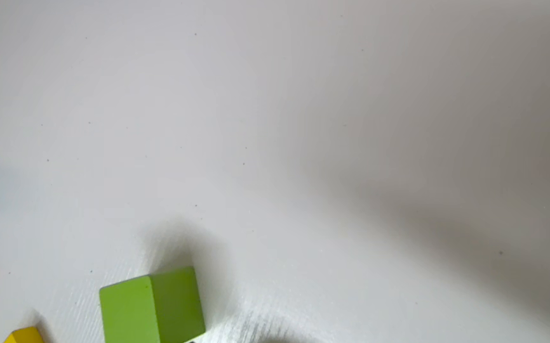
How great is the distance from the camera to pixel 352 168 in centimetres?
17.4

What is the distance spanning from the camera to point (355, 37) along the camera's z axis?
7.00 inches

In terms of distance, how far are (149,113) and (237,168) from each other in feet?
0.191

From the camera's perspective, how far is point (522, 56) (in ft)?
0.504

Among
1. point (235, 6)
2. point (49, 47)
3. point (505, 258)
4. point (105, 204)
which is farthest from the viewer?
point (49, 47)

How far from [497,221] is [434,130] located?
1.48 inches

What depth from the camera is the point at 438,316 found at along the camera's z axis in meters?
0.158

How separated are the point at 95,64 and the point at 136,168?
64mm

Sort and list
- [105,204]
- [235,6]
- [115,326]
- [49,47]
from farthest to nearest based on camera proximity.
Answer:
1. [49,47]
2. [105,204]
3. [235,6]
4. [115,326]

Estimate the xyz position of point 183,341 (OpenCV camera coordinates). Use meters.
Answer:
(-0.039, 0.067, 0.180)

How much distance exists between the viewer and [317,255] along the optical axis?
177 mm

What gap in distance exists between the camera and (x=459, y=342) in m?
0.154

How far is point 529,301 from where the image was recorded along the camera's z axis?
14.7cm

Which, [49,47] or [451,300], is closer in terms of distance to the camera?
[451,300]

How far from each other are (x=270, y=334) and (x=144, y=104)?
0.401 ft

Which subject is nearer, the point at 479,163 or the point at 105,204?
the point at 479,163

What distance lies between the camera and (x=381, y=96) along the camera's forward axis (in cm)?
17.2

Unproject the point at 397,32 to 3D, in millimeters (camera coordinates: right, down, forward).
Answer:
(49, -52, 171)

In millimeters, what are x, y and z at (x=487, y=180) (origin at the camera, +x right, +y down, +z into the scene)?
(76, 3, 155)

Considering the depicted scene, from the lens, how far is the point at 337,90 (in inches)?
7.04

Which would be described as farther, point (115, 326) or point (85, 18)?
point (85, 18)

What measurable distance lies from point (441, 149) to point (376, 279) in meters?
0.053

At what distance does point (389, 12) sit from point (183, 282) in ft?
0.453
